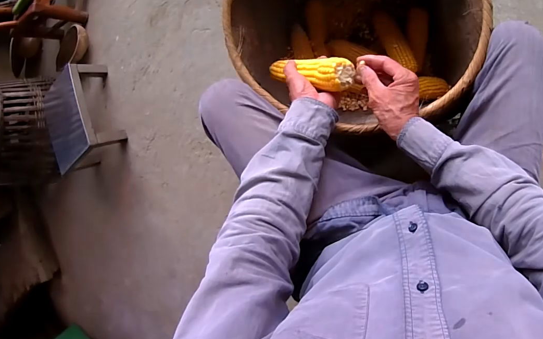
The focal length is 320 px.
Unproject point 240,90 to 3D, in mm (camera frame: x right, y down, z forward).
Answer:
(-53, -127, 511)

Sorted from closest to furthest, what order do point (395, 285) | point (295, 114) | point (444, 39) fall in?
point (395, 285)
point (295, 114)
point (444, 39)

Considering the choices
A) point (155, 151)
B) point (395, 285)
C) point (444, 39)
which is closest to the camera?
point (395, 285)

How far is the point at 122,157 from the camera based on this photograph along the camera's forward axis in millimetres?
1228

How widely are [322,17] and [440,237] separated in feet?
2.45

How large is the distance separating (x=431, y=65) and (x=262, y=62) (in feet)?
1.52

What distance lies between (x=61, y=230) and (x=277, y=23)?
1.60 m

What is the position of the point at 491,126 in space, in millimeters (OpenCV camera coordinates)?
(326, -75, 398)

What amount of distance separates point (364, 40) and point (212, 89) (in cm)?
49.7

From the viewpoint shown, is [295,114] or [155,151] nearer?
[295,114]

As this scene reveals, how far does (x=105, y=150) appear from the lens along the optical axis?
1256mm

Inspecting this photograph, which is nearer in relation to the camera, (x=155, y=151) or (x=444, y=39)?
(x=444, y=39)

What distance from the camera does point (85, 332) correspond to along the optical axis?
5.864 ft

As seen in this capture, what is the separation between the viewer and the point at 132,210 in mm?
1264

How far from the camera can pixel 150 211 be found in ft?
4.03

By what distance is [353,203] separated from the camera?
459 mm

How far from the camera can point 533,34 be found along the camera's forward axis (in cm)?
33.5

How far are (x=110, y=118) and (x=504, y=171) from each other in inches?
53.61

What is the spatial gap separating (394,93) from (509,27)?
0.737 ft

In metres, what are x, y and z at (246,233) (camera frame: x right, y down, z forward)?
(-0.030, 0.072, 0.366)

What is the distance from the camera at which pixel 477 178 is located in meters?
0.33

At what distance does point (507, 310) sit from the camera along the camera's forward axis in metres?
0.16
